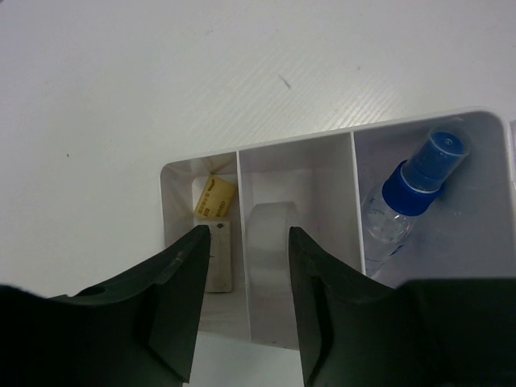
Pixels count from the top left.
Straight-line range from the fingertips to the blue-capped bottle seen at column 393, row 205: 0.070 metres.
